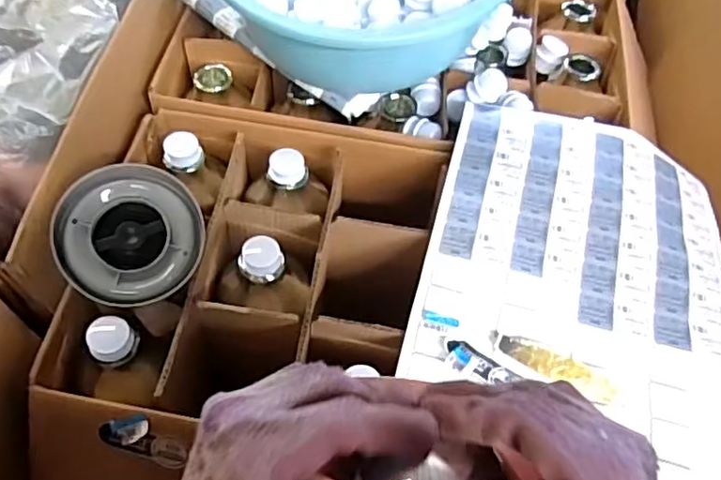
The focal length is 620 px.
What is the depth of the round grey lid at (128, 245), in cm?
60.2
